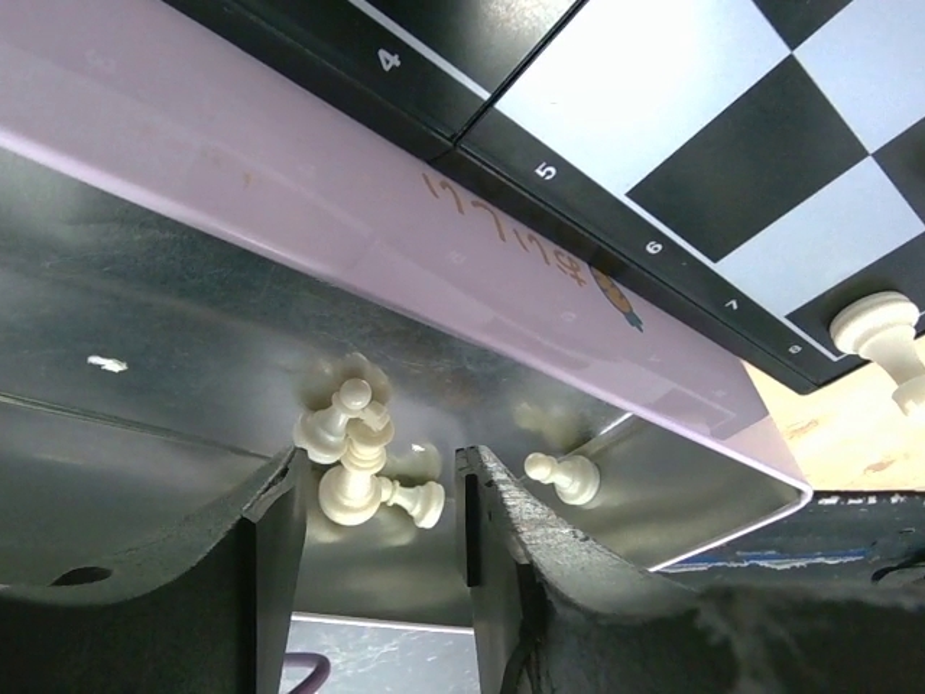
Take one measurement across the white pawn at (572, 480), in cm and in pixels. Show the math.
Physical size ≈ 2.3 cm
Opposite edges: (529, 477), (599, 482)
Size in pixels = √((599 - 529)² + (482 - 477)²) = 70 px
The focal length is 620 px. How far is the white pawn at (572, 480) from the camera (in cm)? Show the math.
Distance from the camera = focal length · physical size / size in pixels = 620 · 2.3 / 70 = 20.4 cm
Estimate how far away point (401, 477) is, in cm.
20.8
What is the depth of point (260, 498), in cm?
10.5
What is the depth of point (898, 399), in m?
0.135
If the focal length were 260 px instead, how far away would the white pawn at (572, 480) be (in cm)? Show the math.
Distance from the camera = focal length · physical size / size in pixels = 260 · 2.3 / 70 = 8.5 cm
